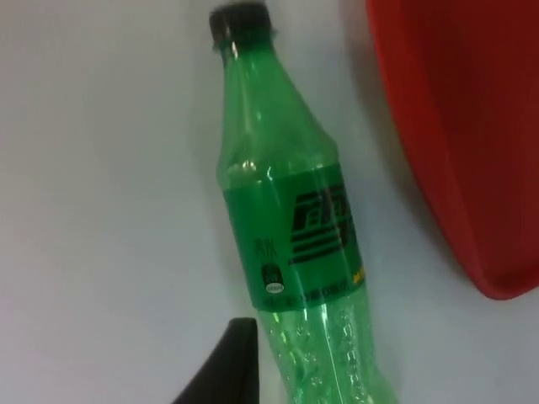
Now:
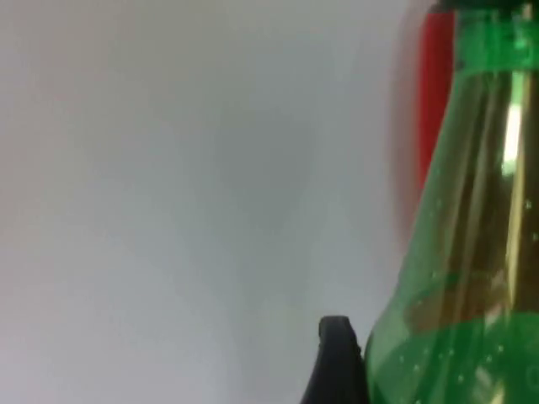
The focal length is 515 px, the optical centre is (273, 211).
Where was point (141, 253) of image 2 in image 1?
[115, 110]
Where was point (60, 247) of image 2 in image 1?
[32, 103]
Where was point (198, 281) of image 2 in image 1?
[174, 138]
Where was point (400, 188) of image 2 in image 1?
[359, 46]
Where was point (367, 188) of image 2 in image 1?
[329, 47]
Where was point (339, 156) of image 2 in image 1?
[302, 14]
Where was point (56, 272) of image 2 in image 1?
[30, 128]
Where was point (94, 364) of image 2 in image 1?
[77, 221]
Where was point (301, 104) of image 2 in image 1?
out of view
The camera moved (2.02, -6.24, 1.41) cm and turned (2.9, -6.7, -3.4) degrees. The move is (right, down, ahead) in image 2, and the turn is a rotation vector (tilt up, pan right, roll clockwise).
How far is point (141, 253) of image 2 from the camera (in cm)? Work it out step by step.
Match in image 1: (115, 110)
Lens distortion: small
Corrected for the turn = (115, 110) rotated by (-2.9, 6.7, 3.4) degrees = (185, 132)
Shift in y = 132 - 253 = -121 px
Pixels from centre = 132 - 211 = -79 px
Depth = (focal length * move down - pixels from centre * move ahead) / shift = (515 * (-6.24) - (-79) * 1.41) / (-121) = (-3213.6 - (-111.39)) / (-121) = -3102.21 / (-121) = 25.6 cm
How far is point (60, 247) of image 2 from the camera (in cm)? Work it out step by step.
Match in image 1: (32, 103)
Lens distortion: small
Corrected for the turn = (32, 103) rotated by (-2.9, 6.7, 3.4) degrees = (109, 123)
Shift in y = 123 - 247 = -124 px
Pixels from centre = 123 - 211 = -88 px
Depth = (focal length * move down - pixels from centre * move ahead) / shift = (515 * (-6.24) - (-88) * 1.41) / (-124) = (-3213.6 - (-124.08)) / (-124) = -3089.52 / (-124) = 24.9 cm
